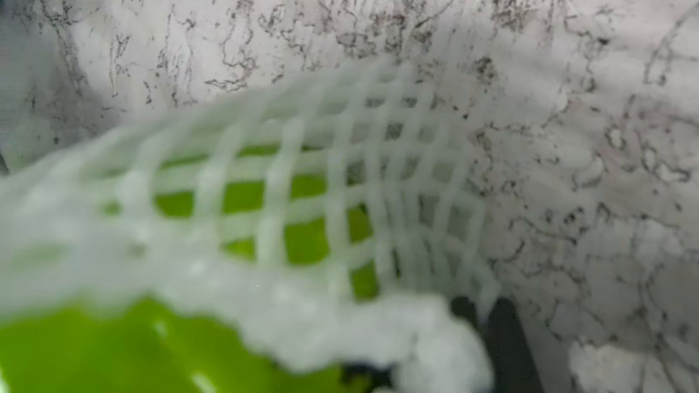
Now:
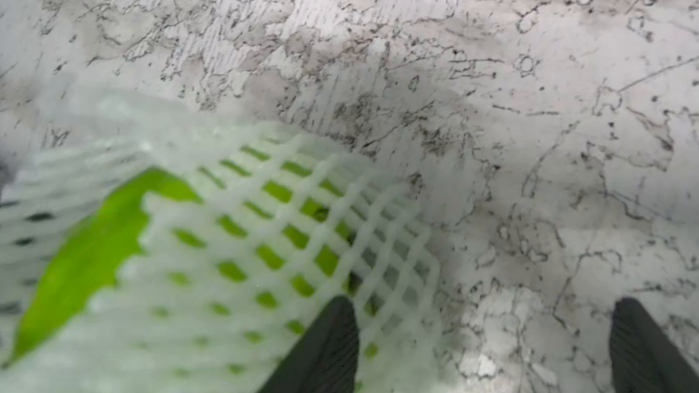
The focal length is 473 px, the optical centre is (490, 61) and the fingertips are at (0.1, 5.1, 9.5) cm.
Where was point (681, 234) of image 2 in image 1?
out of view
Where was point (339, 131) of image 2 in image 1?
[386, 9]
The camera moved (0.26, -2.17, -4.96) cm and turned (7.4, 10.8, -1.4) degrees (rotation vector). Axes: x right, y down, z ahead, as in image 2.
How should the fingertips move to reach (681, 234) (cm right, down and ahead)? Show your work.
Match in image 1: out of view, so can't triangulate
Depth ~ 12.5 cm
Right of the camera ~ 5.1 cm
Down from the camera ~ 4.3 cm
Offset = (right, down, depth) - fingertips = (5.1, 4.3, 12.5) - (0.1, 5.1, 9.5) = (5.0, -0.8, 3.0) cm
Between the fingers? no
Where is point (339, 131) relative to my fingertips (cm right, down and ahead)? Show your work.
Match in image 1: (386, 9)
Lens distortion: small, but non-square pixels can throw off triangulation
Depth ~ 17.4 cm
Right of the camera ~ -5.5 cm
Down from the camera ~ 2.4 cm
Offset = (right, down, depth) - fingertips = (-5.5, 2.4, 17.4) - (0.1, 5.1, 9.5) = (-5.6, -2.7, 7.9) cm
Between the fingers? no
